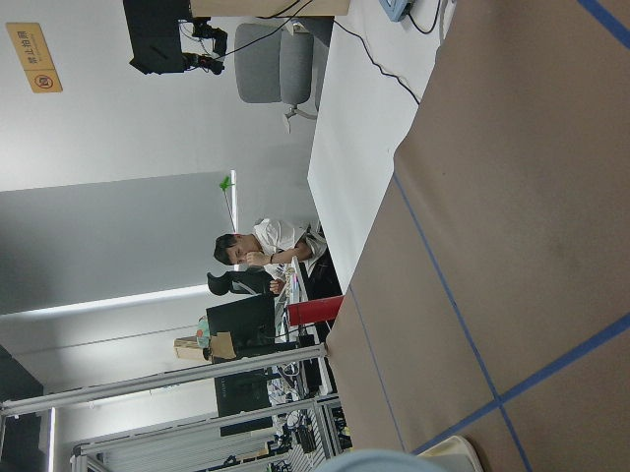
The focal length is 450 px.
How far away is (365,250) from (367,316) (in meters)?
0.15

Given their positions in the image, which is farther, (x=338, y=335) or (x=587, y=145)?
(x=338, y=335)

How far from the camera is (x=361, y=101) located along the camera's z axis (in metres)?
1.17

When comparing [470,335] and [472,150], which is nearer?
[472,150]

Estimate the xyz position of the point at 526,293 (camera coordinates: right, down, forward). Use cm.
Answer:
(23.4, 6.6, 50.4)

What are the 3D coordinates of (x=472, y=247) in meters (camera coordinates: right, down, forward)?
(0.205, 0.017, 0.591)

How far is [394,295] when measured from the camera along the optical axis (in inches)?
33.96

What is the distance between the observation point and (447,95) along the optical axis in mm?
603

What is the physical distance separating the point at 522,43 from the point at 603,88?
0.11 m

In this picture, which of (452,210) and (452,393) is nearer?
(452,210)

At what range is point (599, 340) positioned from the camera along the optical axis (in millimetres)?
415

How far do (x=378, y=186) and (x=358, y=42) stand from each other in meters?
0.36

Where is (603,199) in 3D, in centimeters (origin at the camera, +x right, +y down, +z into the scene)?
(24.9, -3.0, 39.1)

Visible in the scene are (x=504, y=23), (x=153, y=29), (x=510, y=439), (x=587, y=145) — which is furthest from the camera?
(x=153, y=29)

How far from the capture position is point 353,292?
1090 millimetres

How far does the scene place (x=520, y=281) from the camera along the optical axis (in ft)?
1.68

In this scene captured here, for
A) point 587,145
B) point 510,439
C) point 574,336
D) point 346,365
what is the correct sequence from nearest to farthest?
point 587,145 < point 574,336 < point 510,439 < point 346,365

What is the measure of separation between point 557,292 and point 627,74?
21.2 cm

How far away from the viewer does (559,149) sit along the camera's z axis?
1.417ft

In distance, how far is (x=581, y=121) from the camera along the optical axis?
403mm

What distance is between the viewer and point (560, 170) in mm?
434

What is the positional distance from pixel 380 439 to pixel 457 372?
463 mm

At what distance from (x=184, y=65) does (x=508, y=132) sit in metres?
0.93
